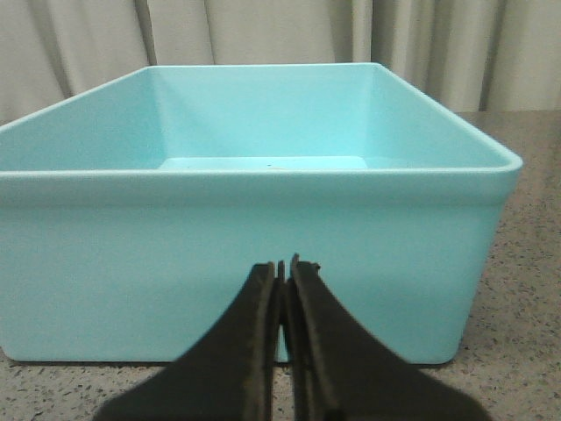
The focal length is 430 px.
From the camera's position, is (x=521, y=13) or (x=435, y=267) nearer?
(x=435, y=267)

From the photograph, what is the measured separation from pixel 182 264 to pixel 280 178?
57mm

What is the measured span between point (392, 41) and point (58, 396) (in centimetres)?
62.4

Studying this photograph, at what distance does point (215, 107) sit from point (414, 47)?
35.9 cm

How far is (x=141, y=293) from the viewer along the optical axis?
7.26 inches

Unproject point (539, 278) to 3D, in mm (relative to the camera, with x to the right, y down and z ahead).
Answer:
(158, 53, 265)

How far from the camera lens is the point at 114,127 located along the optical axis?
1.137ft

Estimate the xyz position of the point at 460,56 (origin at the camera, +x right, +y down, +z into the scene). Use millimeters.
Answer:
(270, -203, 653)

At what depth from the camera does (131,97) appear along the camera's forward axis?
15.13 inches

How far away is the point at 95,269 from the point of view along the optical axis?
7.04 inches

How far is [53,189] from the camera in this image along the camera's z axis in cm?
16.1

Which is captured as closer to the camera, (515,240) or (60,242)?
(60,242)

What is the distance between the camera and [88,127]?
0.303m

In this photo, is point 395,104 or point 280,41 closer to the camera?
point 395,104

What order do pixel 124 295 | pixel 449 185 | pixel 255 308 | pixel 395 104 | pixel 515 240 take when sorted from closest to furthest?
pixel 255 308 → pixel 449 185 → pixel 124 295 → pixel 515 240 → pixel 395 104

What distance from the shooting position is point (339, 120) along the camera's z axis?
0.459m

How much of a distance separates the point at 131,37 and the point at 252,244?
1.779 ft

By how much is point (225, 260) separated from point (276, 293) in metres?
0.067

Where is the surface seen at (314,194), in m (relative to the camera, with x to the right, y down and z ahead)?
(0.012, 0.001, 0.160)

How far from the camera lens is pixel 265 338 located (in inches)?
3.26

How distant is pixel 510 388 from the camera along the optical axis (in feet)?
0.626

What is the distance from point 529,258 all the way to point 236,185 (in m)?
0.227

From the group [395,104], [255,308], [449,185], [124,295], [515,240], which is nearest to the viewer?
[255,308]
